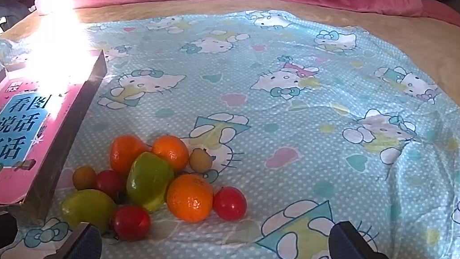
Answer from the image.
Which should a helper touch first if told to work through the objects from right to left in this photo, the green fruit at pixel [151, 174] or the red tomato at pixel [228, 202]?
the red tomato
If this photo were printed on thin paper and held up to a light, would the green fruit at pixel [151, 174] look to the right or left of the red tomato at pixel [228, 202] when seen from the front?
left
